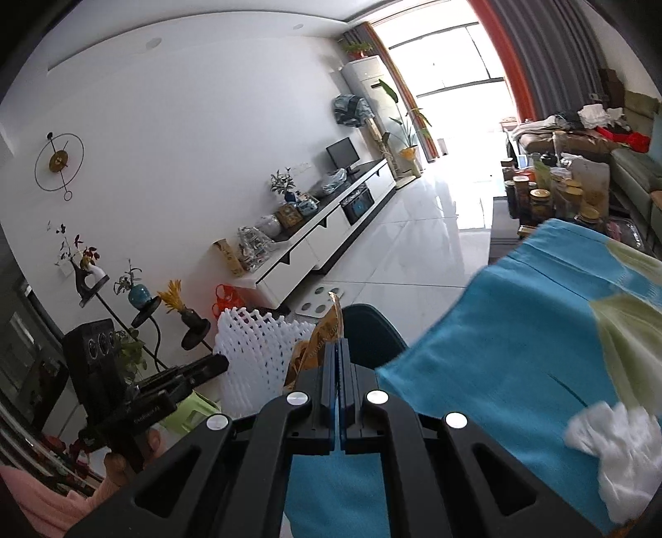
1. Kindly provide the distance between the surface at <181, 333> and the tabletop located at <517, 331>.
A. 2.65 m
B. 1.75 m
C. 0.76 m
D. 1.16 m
B
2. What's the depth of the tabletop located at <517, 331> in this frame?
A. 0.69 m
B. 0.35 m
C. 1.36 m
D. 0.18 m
D
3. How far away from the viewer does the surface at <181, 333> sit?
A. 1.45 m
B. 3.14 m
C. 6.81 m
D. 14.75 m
A
